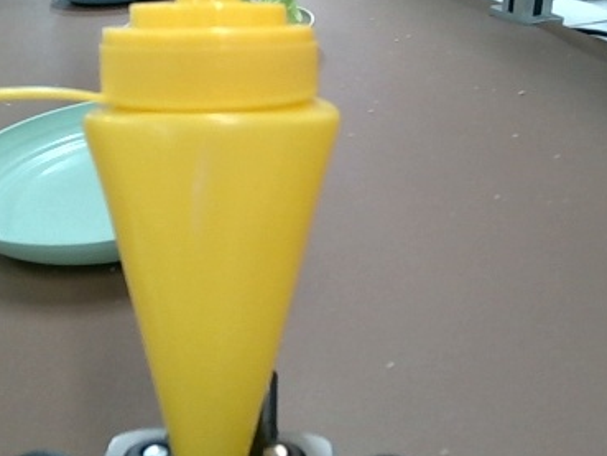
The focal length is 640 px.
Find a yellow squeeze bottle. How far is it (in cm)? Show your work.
Pixel: (213, 134)
Edge pixels: (99, 171), (309, 226)
Size in the image = sqrt((309 - 99)^2 + (226 - 171)^2) = 217 px
True size: about 3.4 cm
Depth = focal length * true size / size in the image = 640 * 3.4 / 217 = 10.0 cm
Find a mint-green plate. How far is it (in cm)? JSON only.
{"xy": [22, 191], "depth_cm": 38.6}
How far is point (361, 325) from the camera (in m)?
0.275
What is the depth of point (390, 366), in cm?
25.2
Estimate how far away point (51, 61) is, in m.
0.655
